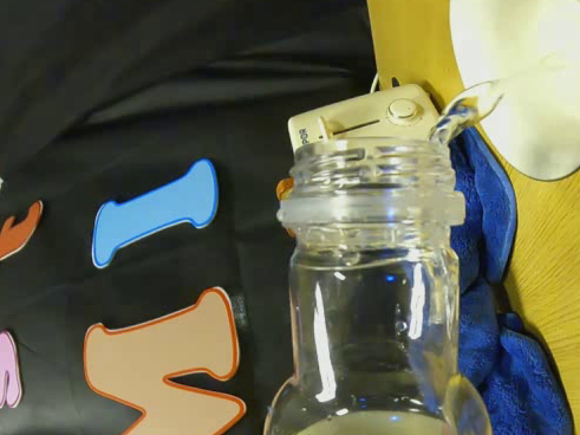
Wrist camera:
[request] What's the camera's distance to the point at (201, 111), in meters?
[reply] The camera is 0.752 m from the point at (201, 111).
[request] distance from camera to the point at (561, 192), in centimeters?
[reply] Roughly 16.3 cm.
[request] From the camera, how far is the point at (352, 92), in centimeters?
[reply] It's about 68.8 cm away.
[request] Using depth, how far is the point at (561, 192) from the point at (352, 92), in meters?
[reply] Roughly 0.583 m.
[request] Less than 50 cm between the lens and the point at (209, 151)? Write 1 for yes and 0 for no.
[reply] 0
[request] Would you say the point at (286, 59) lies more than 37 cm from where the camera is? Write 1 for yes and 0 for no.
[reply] 1
